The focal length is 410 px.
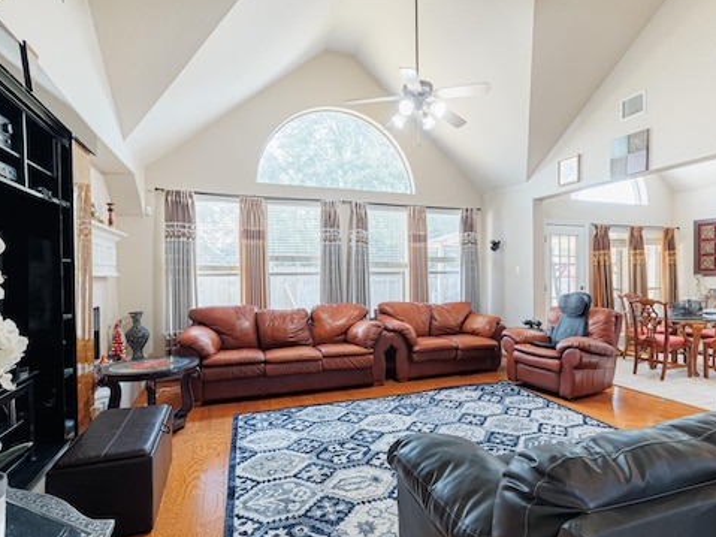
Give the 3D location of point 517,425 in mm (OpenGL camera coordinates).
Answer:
(1357, -1327, -3305)

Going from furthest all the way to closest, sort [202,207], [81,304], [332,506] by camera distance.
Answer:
[202,207] → [81,304] → [332,506]

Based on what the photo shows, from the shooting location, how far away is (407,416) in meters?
3.64

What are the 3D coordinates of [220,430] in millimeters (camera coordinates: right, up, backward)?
(-1140, -1371, -3564)

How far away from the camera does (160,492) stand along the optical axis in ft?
7.78

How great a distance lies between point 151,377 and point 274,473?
51.7 inches

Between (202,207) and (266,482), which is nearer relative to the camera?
(266,482)

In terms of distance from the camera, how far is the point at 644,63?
4059 millimetres

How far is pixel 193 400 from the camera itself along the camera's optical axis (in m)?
4.13

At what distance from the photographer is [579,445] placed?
34.7 inches

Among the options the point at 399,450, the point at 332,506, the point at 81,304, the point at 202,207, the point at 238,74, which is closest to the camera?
the point at 399,450

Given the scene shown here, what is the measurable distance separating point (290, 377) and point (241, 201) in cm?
241

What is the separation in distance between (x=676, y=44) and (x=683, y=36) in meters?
0.08

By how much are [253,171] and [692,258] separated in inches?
303

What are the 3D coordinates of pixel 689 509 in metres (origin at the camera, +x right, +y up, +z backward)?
(0.67, -0.49, -0.75)

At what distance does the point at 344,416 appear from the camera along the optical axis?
12.2 feet

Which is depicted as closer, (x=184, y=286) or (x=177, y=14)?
(x=177, y=14)

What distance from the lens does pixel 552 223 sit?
21.5 feet

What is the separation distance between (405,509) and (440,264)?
5203mm

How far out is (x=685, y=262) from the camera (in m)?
7.15

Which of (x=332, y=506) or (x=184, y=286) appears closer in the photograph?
(x=332, y=506)

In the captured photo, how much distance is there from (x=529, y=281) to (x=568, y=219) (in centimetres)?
179

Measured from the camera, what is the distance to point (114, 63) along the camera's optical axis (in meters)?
3.44
